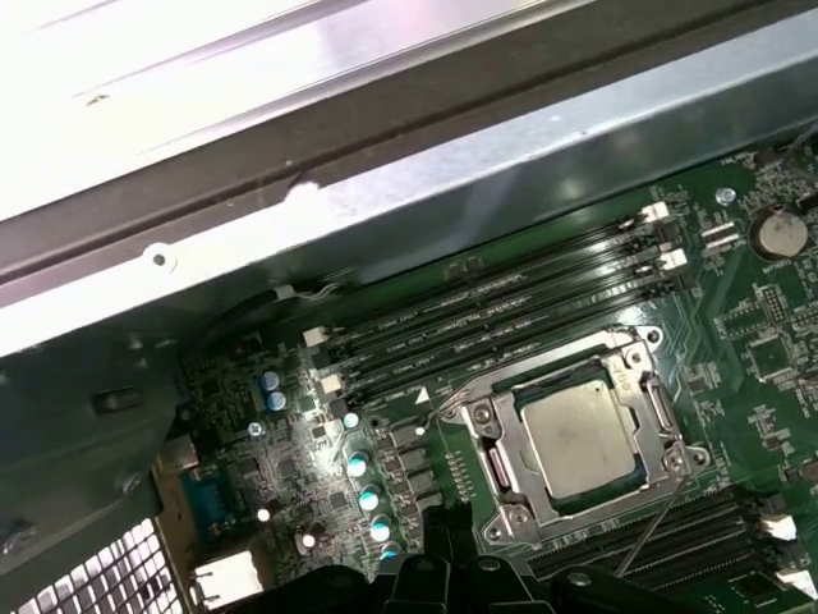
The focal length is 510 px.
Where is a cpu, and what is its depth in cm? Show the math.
Position in the image: (580, 435)
Edges: (536, 455), (632, 418)
Span in the image = sqrt((632 - 536)**2 + (455 - 418)**2) = 103 px
True span ~ 4.3 cm
Distance = focal length * true span / span in the image = 510 * 4.3 / 103 = 21.3 cm
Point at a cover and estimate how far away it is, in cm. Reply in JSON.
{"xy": [501, 467], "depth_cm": 21.5}
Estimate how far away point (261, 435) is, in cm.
22.1
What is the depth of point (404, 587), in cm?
10.1
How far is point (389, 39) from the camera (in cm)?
24.3
